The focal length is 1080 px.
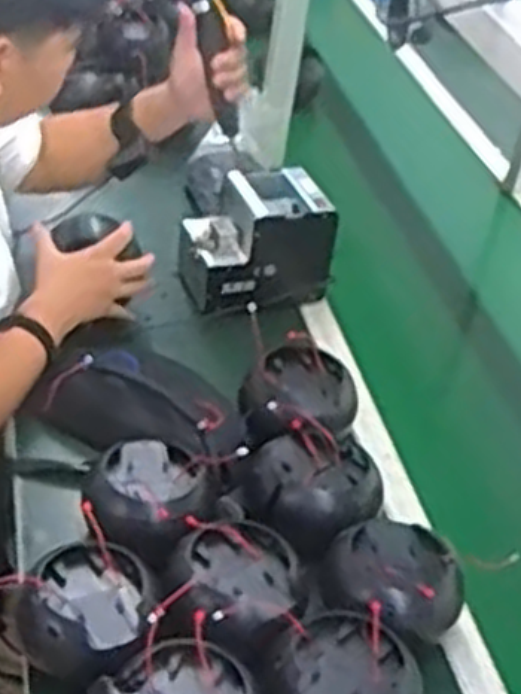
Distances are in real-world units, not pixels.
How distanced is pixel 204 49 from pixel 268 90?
34.8 cm

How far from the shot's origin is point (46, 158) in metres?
1.413

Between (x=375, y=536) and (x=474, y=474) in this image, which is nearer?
(x=375, y=536)

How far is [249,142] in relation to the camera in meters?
1.679

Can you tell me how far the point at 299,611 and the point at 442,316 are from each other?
1.053m

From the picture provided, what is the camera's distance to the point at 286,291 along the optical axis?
56.57 inches

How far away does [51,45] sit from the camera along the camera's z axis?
1086mm

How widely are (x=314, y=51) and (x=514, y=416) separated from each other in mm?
731

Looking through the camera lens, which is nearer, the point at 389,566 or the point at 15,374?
the point at 389,566

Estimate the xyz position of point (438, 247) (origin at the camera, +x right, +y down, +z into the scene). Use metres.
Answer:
(0.318, -0.176, 2.004)

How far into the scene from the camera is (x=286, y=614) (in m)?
0.935

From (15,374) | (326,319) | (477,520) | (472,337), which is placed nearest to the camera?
(15,374)

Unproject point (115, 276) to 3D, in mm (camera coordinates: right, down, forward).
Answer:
(-174, -84, 1286)

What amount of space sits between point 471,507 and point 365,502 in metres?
0.679

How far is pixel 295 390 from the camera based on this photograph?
3.961ft

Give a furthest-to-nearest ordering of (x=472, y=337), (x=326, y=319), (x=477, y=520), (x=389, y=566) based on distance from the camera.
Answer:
(x=472, y=337)
(x=477, y=520)
(x=326, y=319)
(x=389, y=566)

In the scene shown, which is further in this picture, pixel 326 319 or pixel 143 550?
pixel 326 319

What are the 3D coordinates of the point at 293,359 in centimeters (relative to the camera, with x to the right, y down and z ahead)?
(3.7, 1.5, 123.1)

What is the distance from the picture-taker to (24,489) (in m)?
1.109

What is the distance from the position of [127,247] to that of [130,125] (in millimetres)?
183

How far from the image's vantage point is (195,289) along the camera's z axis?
1399 millimetres

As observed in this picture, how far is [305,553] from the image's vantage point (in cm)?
105.5

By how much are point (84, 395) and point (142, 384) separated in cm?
6.8
